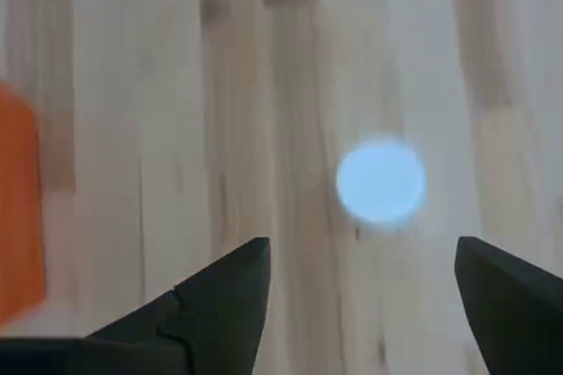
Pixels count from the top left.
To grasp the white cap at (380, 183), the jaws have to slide right.
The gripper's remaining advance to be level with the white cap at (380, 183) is 4 inches.
